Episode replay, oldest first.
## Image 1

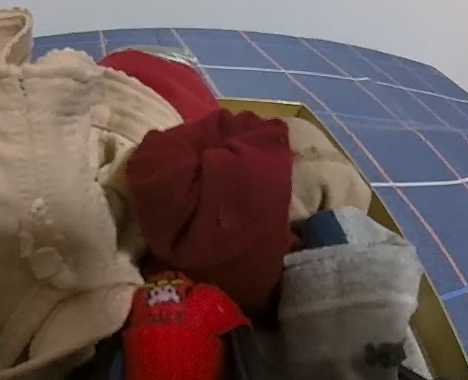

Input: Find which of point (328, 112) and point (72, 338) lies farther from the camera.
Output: point (328, 112)
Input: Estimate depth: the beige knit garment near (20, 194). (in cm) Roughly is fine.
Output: 8
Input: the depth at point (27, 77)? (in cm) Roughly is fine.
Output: 9
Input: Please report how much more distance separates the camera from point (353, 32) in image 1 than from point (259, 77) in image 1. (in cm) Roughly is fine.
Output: 20
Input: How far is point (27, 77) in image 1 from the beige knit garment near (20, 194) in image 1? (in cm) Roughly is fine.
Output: 3
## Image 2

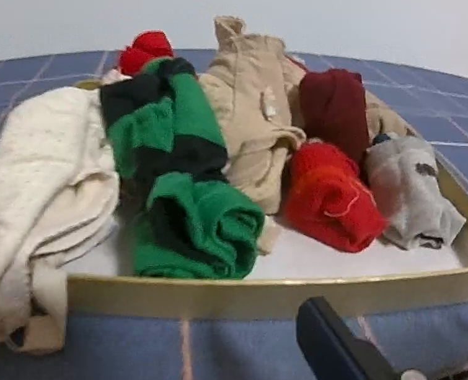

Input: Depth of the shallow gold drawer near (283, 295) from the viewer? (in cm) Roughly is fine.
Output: 17
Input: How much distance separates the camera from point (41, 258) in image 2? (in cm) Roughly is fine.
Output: 15
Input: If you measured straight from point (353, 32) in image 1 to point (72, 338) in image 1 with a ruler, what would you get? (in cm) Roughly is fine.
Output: 61
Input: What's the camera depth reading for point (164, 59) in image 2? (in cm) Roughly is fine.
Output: 22
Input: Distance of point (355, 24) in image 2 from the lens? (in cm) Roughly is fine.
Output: 64
